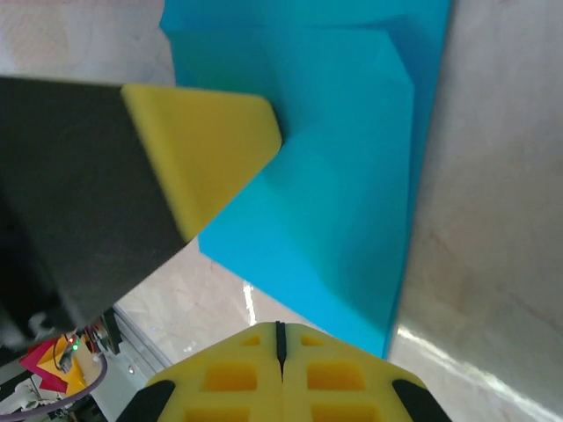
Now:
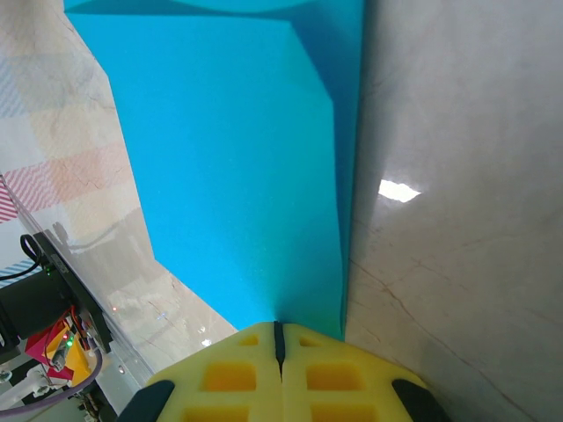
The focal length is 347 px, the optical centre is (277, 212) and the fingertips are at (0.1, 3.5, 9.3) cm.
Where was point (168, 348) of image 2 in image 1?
[194, 336]
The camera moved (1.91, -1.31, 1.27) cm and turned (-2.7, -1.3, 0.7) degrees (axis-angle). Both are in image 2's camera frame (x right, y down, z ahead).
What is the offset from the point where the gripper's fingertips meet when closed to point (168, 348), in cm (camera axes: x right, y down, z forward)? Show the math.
In image 1: (194, 336)
Lens distortion: small
Corrected for the turn = (194, 336) rotated by (2.7, 1.3, -0.7) degrees = (205, 318)
Parallax in x = 205 - 168 = 37 px
Pixels from centre = 205 - 277 = -72 px
Depth = (focal length × move right - pixels from centre × move ahead) / parallax = (347 × 1.91 - (-72) × 1.27) / 37 = (662.77 - (-91.44)) / 37 = 754.21 / 37 = 20.4 cm
Right of the camera = (x - centre x) × depth / focal length = (168 - 277) × 20.4 / 347 = -6.4 cm
Down from the camera = (y - centre y) × depth / focal length = (348 - 212) × 20.4 / 347 = 8.0 cm
Offset = (right, down, depth) - fingertips = (-6.4, 8.0, 20.4) - (0.1, 3.5, 9.3) = (-6.5, 4.5, 11.1) cm
Would the fingertips close on that exact spot? no
